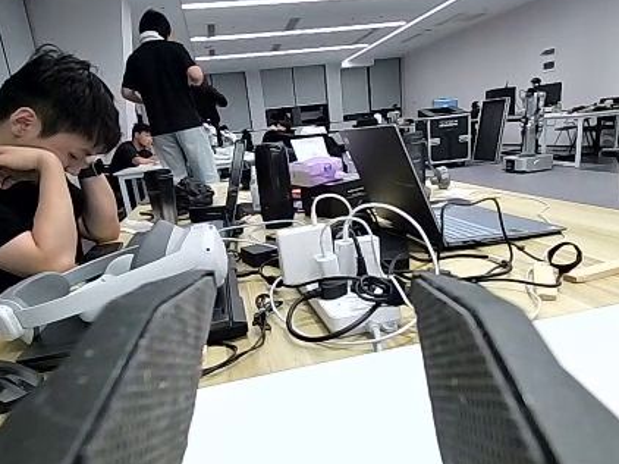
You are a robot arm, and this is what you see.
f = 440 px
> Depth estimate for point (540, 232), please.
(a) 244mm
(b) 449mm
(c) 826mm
(c)
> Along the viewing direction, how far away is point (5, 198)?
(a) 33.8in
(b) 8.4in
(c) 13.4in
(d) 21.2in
(a)
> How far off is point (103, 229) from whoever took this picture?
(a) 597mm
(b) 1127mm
(b)
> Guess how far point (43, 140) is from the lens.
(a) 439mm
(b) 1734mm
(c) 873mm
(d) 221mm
(c)
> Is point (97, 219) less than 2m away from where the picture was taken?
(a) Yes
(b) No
(a)
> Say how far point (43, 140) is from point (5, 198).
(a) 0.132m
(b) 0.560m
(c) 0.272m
(a)
